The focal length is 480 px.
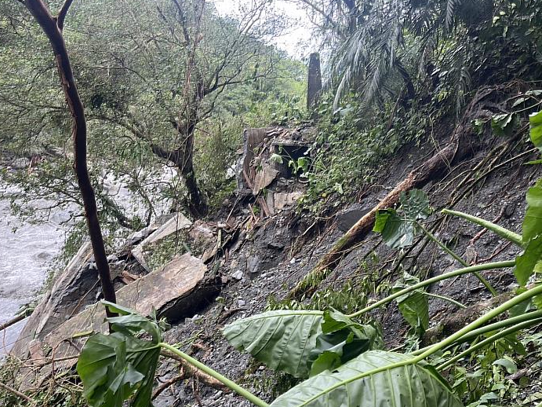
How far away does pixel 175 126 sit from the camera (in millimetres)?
6194

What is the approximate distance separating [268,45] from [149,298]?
4.42 m

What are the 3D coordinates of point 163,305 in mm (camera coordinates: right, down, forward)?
(-966, 913, 4295)

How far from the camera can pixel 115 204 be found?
675cm

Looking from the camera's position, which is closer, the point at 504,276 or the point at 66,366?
the point at 504,276

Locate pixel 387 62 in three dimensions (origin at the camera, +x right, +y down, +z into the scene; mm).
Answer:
(920, -1116, 3742)

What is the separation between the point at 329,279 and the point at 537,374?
1885mm

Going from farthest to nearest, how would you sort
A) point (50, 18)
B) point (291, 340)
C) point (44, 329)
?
point (44, 329), point (50, 18), point (291, 340)

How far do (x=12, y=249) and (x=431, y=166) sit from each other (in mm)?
7198

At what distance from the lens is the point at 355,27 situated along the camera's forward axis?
4.02 metres

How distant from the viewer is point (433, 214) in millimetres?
3027

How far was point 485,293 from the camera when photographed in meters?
2.17

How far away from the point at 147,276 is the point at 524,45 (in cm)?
380

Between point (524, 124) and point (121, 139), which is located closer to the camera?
point (524, 124)

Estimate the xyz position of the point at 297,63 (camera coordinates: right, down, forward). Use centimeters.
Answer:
(50, -262, 887)

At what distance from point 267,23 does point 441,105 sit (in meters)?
3.94

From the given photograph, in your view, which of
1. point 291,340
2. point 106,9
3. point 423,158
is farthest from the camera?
point 106,9

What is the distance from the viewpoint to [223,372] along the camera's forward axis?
3191 mm

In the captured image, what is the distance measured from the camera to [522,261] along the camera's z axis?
91 centimetres

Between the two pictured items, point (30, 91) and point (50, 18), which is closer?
point (50, 18)

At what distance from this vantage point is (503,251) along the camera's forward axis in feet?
7.88

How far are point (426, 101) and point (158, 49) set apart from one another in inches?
148

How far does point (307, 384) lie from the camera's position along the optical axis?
0.85 meters
